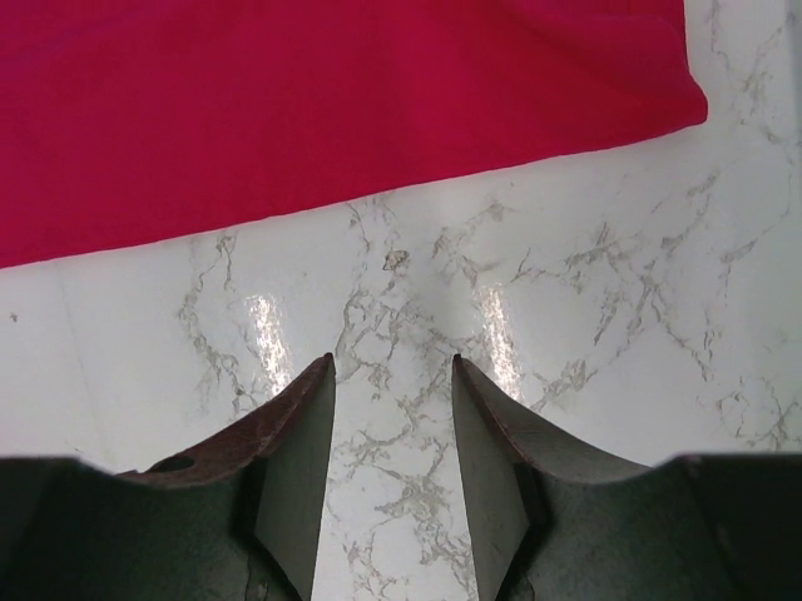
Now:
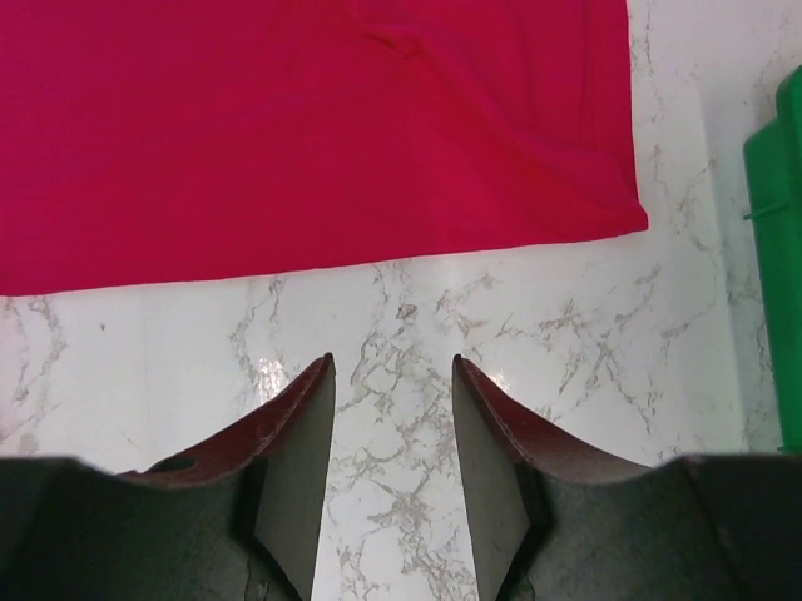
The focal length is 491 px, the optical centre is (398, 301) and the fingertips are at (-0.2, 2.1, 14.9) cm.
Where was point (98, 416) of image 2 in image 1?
[33, 424]
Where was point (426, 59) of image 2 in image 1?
out of view
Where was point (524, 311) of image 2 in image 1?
[546, 244]
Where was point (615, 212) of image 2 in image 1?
[662, 101]
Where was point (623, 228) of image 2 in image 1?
[672, 123]
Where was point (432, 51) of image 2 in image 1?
out of view
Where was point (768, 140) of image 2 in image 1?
out of view
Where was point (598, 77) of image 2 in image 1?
out of view
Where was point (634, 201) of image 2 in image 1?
[689, 83]
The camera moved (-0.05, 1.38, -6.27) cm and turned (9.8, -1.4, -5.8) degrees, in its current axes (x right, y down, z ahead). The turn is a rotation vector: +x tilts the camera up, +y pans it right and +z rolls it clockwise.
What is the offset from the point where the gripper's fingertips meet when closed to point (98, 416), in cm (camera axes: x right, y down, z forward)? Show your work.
In image 1: (33, 424)
Lens distortion: small
With the camera's turn undone = (33, 424) rotated by (-9.8, 1.4, 5.8) degrees = (18, 475)
Parallax in x = 18 - 98 = -80 px
Pixels from centre = 18 - 398 = -380 px
Depth = (focal length * move right - pixels from centre * move ahead) / parallax = (491 * (-0.05) - (-380) * (-6.27)) / (-80) = (-24.55 - 2382.6) / (-80) = -2407.15 / (-80) = 30.1 cm
Right of the camera ≈ -18.7 cm
Down from the camera ≈ 7.1 cm
Offset = (right, down, depth) - fingertips = (-18.7, 7.1, 30.1) - (-0.2, 2.1, 14.9) = (-18.5, 5.0, 15.2) cm
Between the fingers? no
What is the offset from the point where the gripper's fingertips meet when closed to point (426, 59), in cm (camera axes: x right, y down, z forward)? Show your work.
In image 1: out of view, so can't triangulate
Depth ≈ 28.6 cm
Right of the camera = (x - centre x) * depth / focal length = (426 - 398) * 28.6 / 491 = 1.6 cm
Down from the camera = (y - centre y) * depth / focal length = (59 - 301) * 28.6 / 491 = -14.1 cm
Offset = (right, down, depth) - fingertips = (1.6, -14.1, 28.6) - (-0.2, 2.1, 14.9) = (1.8, -16.2, 13.7) cm
Between the fingers? no
